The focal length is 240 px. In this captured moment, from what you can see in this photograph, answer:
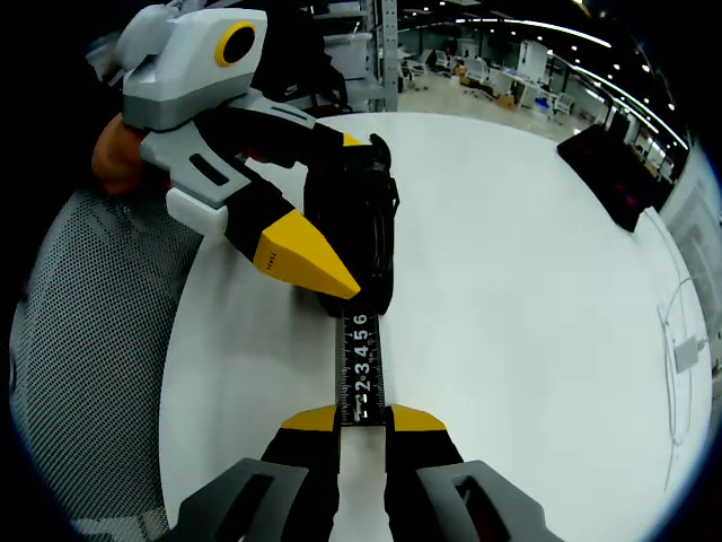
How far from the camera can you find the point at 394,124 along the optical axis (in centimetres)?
32.6

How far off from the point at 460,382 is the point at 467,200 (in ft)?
0.532

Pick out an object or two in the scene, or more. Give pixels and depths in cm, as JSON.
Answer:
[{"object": "tape measure case", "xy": [363, 226], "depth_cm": 11.7}, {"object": "blade", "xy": [361, 366], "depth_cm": 11.7}]

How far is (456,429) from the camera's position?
11.4cm

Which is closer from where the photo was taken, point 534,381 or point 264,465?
point 264,465

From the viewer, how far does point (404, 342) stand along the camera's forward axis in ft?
0.467

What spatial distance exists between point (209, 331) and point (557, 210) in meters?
0.361

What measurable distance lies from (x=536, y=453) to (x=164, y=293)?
334 mm

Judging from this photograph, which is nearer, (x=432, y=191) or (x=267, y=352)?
(x=267, y=352)

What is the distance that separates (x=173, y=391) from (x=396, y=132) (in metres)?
0.407

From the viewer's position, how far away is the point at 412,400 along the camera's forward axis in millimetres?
125

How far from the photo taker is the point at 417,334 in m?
0.144

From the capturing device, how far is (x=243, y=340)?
0.148 m

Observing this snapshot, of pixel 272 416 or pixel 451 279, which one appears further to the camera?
pixel 451 279

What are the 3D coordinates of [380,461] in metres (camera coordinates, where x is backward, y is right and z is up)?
(-0.108, 0.010, -0.098)

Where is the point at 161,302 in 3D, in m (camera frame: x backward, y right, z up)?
(-0.171, -0.195, -0.014)

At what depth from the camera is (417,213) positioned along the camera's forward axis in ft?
0.634

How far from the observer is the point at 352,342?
12.4cm
